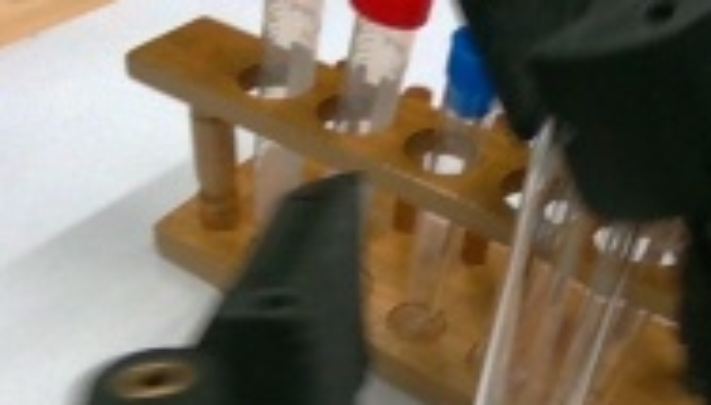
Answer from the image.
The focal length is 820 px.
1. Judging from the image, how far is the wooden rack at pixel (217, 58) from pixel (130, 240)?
The distance is about 94 millimetres.
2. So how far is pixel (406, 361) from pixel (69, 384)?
Roughly 107 millimetres in a straight line.
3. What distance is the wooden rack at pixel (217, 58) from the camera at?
Estimated at 263 millimetres.
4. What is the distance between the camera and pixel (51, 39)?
Maybe 440 millimetres.
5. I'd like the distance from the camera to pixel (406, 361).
The depth is 262 millimetres.
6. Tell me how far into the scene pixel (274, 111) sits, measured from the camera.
Maybe 242 millimetres.
